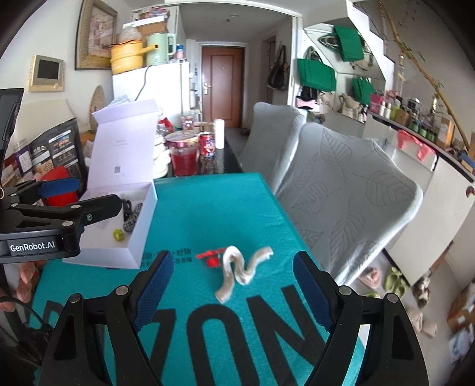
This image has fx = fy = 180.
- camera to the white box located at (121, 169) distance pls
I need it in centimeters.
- 42.8 cm, roughly.
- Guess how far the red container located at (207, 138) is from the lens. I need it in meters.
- 0.681 m from the camera.
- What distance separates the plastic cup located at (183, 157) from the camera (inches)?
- I'd estimate 20.7 in.
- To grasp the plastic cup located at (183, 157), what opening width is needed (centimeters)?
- Probably around 8.2 cm.
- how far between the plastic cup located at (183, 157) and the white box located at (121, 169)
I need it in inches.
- They're about 7.5 in apart.
